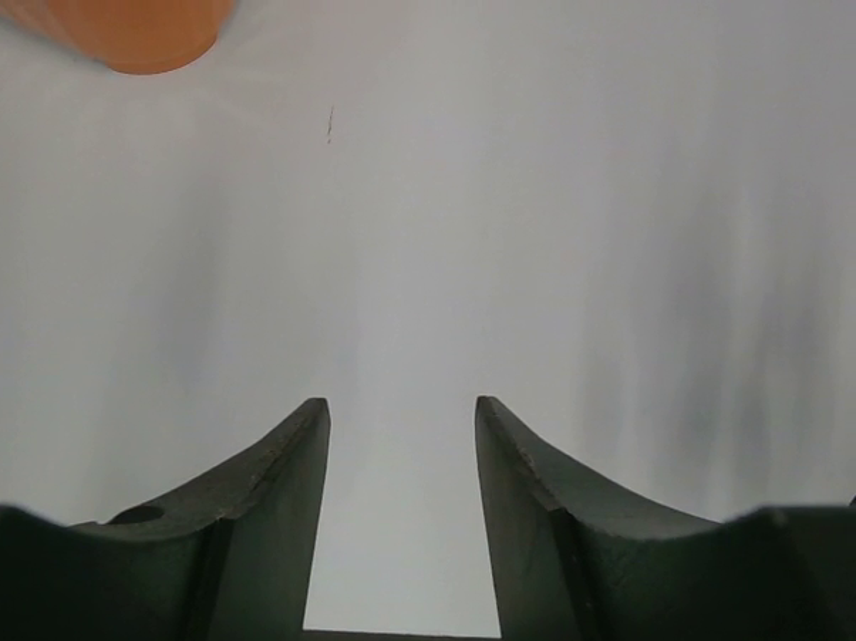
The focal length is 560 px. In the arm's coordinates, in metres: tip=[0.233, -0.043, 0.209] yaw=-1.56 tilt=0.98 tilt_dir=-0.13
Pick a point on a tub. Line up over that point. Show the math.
Tub: at (117, 36)
Going straight down, the gripper lands at: (339, 399)
Offset right in the picture ≈ -0.121 m
Offset up in the picture ≈ 0.192 m
Picture right, in the arm's axes = (cos(yaw), sin(yaw)) = (cos(-1.56), sin(-1.56)) = (0.011, -1.000)
Picture up, in the arm's axes = (-sin(yaw), cos(yaw)) = (1.000, 0.011)
Move = offset right * picture right + offset up * picture up = -0.121 * (0.011, -1.000) + 0.192 * (1.000, 0.011) = (0.191, 0.123) m
Target = tip + move = (0.233, -0.043) + (0.191, 0.123) = (0.424, 0.080) m
Length of the move = sqrt(0.191^2 + 0.123^2) = 0.227 m
Lined up before the move (within 0.02 m)? 0.227 >= 0.02, so no
